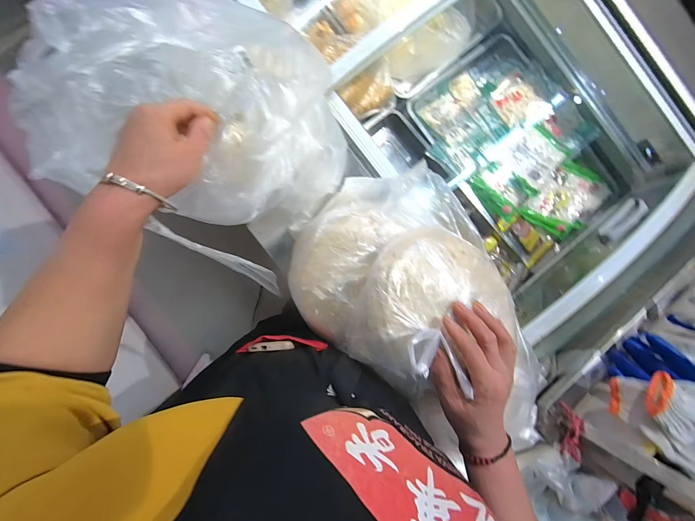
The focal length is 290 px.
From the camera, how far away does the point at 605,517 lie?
0.500 metres

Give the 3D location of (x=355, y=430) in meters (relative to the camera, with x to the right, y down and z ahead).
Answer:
(0.006, 0.120, 0.207)

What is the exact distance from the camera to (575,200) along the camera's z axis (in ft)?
2.548

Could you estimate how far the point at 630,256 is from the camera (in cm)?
55.9

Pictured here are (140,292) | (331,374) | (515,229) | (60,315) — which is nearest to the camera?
(60,315)

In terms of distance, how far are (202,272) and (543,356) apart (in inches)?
42.22

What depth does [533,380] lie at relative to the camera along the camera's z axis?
0.418 metres

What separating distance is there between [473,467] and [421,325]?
16.2 cm

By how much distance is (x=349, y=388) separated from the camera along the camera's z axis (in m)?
0.319

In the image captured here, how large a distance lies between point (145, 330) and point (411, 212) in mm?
1021

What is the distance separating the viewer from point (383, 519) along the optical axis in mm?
164

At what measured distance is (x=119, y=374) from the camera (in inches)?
36.52

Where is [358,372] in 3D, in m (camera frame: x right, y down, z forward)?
(0.013, 0.132, 0.349)

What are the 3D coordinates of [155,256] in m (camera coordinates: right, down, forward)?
(-0.663, -0.013, 1.019)

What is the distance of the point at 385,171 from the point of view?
0.527 metres

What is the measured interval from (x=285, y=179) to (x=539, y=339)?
0.540m

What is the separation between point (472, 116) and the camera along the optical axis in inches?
31.43

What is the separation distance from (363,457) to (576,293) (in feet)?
1.853

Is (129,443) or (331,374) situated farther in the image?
(331,374)

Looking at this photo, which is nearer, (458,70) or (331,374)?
(331,374)

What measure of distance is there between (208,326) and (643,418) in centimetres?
117.4

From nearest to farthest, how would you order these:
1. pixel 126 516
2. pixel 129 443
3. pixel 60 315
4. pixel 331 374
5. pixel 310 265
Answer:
1. pixel 126 516
2. pixel 129 443
3. pixel 60 315
4. pixel 331 374
5. pixel 310 265

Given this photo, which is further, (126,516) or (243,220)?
(243,220)
